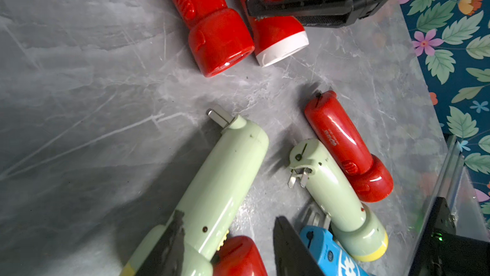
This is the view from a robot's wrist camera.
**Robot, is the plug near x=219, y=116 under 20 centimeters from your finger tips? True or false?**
True.

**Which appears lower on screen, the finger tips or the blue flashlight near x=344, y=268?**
The blue flashlight near x=344, y=268 is lower in the camera image.

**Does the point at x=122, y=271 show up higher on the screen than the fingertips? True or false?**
False.

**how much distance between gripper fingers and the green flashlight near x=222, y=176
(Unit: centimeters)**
Something like 4.2 centimeters.

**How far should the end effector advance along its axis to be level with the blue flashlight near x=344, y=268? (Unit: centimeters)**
About 4.4 centimeters, forward only.

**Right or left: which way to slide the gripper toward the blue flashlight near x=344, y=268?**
Pretty sure it's right.

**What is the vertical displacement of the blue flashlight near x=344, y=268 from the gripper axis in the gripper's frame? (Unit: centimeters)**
11.4 centimeters down in the wrist view.

